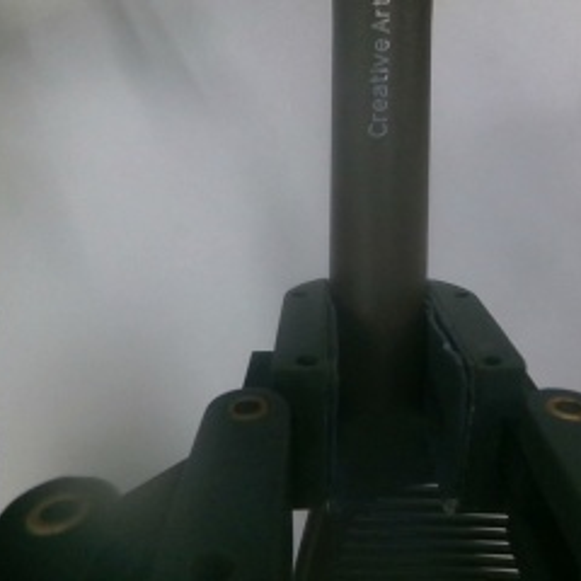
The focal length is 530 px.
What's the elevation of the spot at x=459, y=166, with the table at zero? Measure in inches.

0.0 inches

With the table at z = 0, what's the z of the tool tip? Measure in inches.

3.4 inches

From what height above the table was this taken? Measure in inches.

7.6 inches

